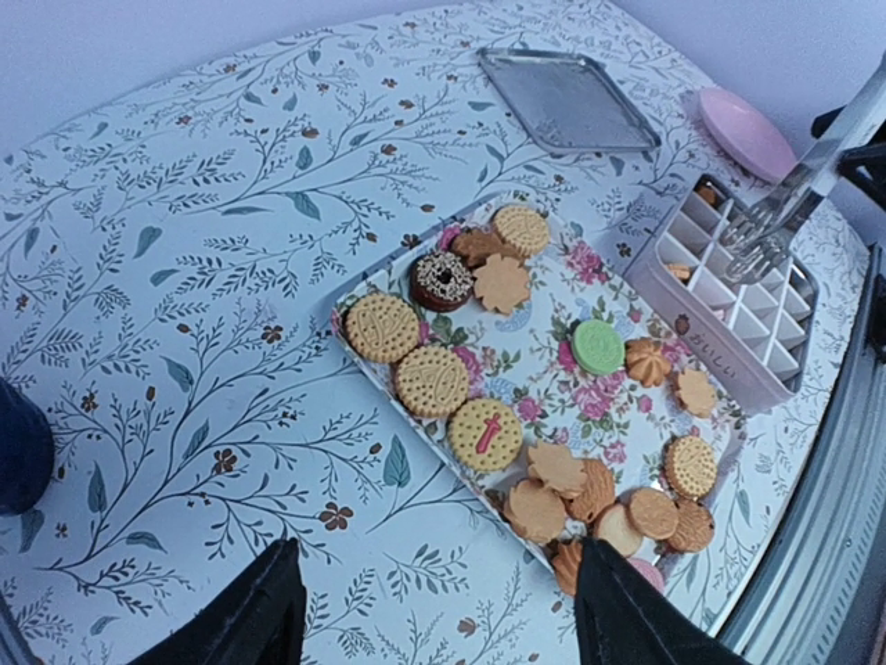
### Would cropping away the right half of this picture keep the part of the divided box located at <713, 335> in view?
no

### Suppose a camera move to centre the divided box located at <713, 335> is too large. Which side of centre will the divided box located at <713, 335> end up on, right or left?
left

